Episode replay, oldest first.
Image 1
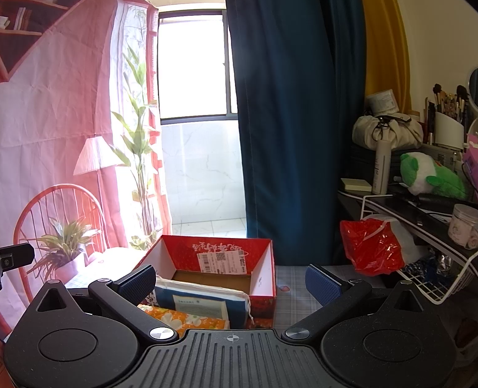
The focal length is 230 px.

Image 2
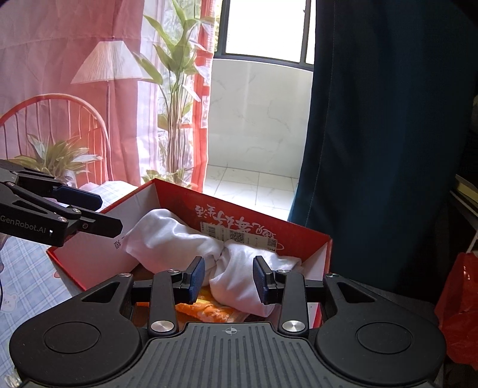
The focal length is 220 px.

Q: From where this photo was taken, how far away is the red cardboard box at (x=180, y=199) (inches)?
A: 14.4 inches
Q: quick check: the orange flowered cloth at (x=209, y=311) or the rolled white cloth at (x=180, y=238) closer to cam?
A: the orange flowered cloth
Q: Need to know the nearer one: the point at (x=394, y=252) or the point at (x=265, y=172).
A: the point at (x=394, y=252)
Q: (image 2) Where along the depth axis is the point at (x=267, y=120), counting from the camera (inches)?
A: 70.4 inches
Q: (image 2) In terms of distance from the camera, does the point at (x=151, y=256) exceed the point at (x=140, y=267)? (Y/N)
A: N
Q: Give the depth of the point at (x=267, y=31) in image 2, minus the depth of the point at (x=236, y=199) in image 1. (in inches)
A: -34.3 inches
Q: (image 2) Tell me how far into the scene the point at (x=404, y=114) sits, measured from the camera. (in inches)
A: 8.6 inches
